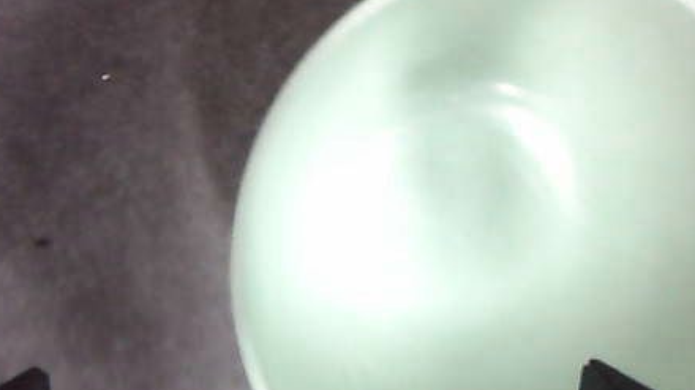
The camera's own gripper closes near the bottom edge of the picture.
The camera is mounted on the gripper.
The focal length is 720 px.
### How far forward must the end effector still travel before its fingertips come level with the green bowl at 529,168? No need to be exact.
10 centimeters

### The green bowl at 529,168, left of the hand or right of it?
right

